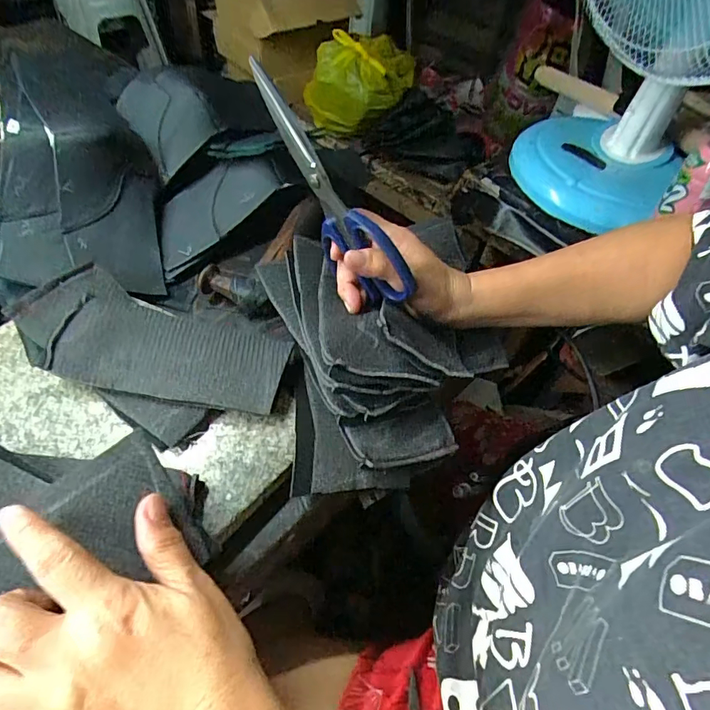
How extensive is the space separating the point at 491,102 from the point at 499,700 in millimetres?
1864

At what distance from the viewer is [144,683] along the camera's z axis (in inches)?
7.61

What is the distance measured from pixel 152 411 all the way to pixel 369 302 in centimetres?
18.9

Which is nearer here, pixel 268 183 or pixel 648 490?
pixel 648 490

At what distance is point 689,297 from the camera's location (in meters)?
0.318

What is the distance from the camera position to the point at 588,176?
26.69 inches

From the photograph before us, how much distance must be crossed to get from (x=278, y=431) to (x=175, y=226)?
262 millimetres

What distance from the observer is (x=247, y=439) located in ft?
1.103

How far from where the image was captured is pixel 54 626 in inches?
7.90

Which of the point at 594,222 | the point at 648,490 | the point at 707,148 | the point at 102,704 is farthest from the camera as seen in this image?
the point at 594,222

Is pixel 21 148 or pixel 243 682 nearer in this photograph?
pixel 243 682

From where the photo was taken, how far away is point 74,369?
1.117 ft

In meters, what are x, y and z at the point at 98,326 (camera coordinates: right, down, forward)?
(-0.203, -0.023, 0.359)

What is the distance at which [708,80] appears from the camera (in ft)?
1.664

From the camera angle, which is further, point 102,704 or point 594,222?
point 594,222

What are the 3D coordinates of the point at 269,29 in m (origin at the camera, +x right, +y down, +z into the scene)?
(-0.197, -0.749, 1.045)

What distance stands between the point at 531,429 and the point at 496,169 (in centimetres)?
43.3

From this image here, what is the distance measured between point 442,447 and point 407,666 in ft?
0.586

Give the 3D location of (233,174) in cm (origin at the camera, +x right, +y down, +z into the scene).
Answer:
(-12.5, -18.6, 46.6)

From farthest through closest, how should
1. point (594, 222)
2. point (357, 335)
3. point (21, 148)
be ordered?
point (594, 222) > point (21, 148) > point (357, 335)

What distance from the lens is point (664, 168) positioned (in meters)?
0.700

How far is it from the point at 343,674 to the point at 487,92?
187.3 centimetres

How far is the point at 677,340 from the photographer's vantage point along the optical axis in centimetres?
34.1
